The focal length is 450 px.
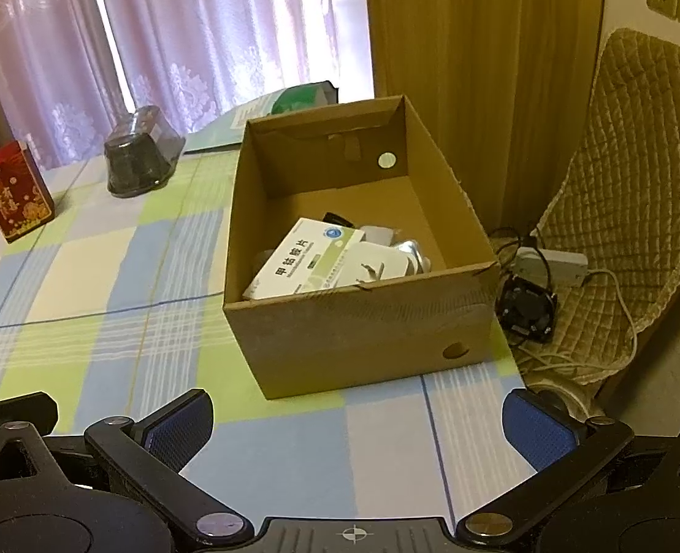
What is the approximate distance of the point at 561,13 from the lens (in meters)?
0.736

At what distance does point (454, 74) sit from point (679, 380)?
0.756 metres

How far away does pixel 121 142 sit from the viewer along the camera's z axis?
2.241 ft

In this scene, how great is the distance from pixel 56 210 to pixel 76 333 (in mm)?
352

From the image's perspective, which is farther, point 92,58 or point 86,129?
point 86,129

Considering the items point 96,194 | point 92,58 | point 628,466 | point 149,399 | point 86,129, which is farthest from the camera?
point 86,129

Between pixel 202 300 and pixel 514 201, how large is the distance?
83.1cm

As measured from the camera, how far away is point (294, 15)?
55.76 inches

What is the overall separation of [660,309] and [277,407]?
2.070ft

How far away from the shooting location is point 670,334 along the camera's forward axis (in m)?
0.729

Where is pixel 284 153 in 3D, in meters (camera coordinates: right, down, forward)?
(-0.074, -0.165, 0.600)

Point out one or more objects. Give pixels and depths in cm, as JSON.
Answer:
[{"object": "open cardboard box", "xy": [355, 337], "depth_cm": 36.4}, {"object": "checked tablecloth", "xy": [110, 288], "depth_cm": 56.1}, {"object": "white medicine carton", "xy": [303, 260], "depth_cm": 41.8}]

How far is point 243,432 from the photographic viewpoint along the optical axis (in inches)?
15.63

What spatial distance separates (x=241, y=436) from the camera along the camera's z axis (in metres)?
0.393

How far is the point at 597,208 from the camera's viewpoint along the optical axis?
0.815 m

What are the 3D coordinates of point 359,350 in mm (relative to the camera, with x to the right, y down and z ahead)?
(16, 61, 377)

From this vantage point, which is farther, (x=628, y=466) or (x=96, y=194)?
(x=96, y=194)

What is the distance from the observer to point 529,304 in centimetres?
82.0
